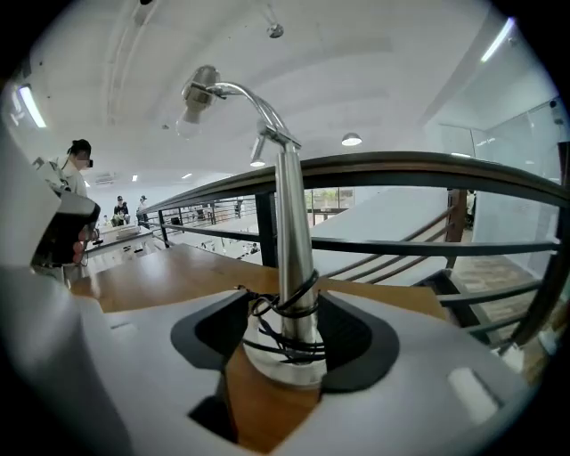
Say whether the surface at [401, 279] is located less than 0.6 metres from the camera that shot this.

No

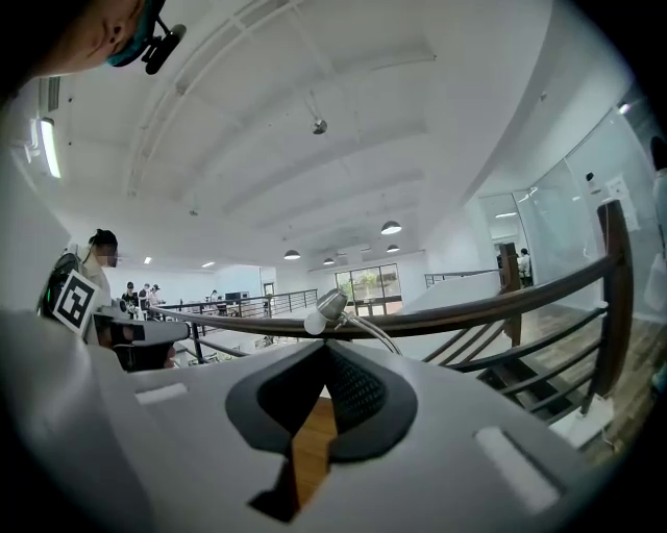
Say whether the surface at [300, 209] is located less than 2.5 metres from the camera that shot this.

No

